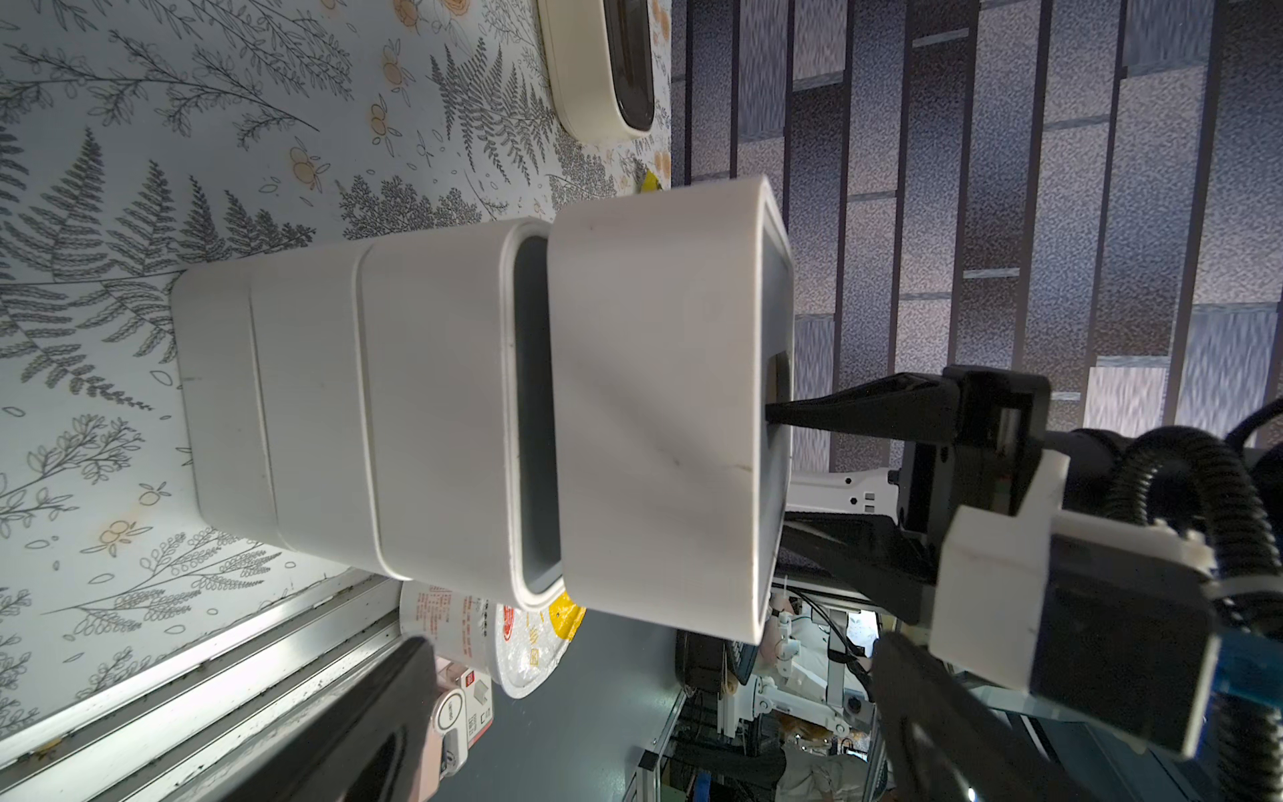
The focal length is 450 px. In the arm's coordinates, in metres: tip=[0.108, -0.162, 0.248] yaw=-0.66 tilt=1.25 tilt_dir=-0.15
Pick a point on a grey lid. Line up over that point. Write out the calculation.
Grey lid: at (534, 417)
Going straight down, the gripper lands at: (103, 540)
Gap right in the picture ≈ 0.026 m
Gap up in the picture ≈ 0.046 m
Picture right, in the arm's axes = (cos(yaw), sin(yaw)) = (cos(-0.66), sin(-0.66)) = (0.790, -0.613)
Picture up, in the arm's axes = (-sin(yaw), cos(yaw)) = (0.613, 0.790)
Move = gap right × picture right + gap up × picture up = 0.026 × (0.790, -0.613) + 0.046 × (0.613, 0.790) = (0.049, 0.020) m
Target = tip + move = (0.108, -0.162) + (0.049, 0.020) = (0.157, -0.142) m
Distance to move = √(0.049² + 0.020²) = 0.053 m
Lined up before moving (within 0.02 m)? 0.053 ≥ 0.02, so no
